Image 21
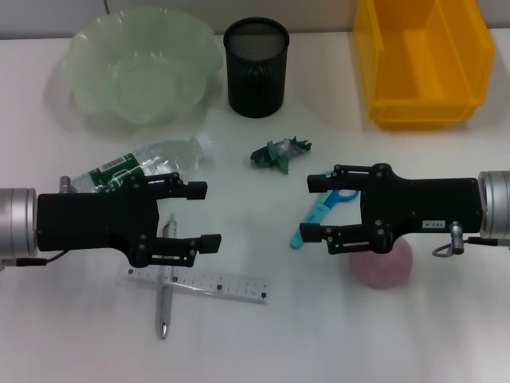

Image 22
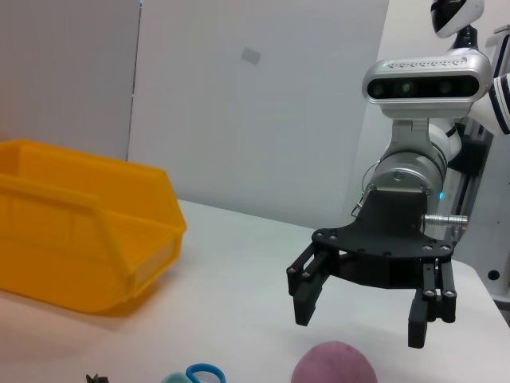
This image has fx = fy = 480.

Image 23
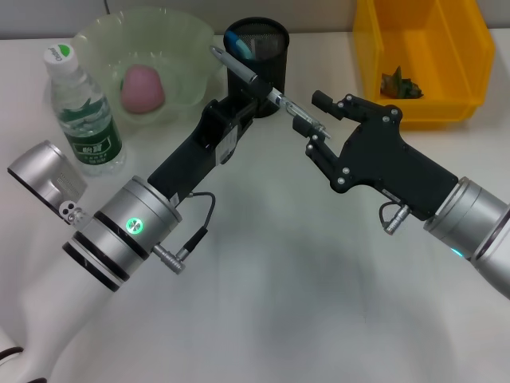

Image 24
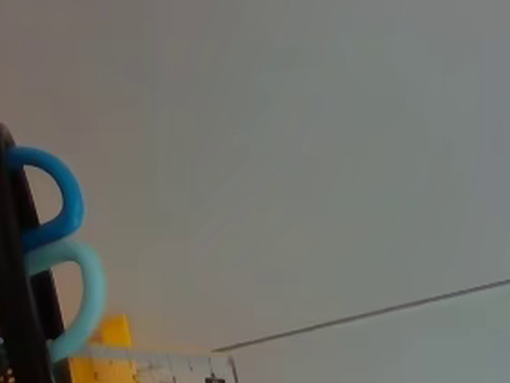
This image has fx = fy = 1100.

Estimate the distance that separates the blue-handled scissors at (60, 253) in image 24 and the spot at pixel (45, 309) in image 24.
~72mm
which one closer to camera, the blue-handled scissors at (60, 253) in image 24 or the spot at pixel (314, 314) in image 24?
The blue-handled scissors at (60, 253) in image 24
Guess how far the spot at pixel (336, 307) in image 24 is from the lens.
~515mm
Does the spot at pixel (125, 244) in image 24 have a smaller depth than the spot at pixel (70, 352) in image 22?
No
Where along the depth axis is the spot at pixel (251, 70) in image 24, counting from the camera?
~429mm
